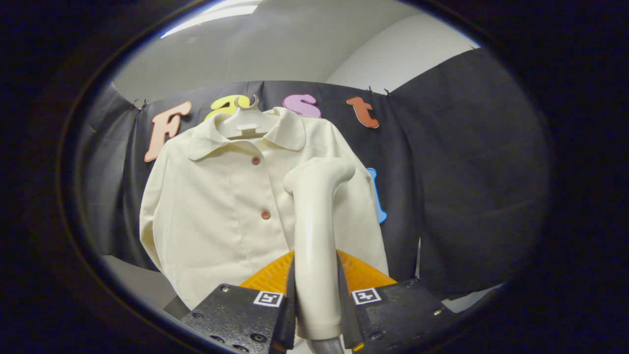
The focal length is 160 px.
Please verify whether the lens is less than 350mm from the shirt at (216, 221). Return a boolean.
true

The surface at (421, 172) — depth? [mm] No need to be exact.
803

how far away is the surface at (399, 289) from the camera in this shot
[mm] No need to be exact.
60

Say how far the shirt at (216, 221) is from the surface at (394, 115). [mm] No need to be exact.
1174

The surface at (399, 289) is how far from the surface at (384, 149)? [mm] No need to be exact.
878

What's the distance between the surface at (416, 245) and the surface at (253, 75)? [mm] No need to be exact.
2778

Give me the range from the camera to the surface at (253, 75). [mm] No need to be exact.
1669

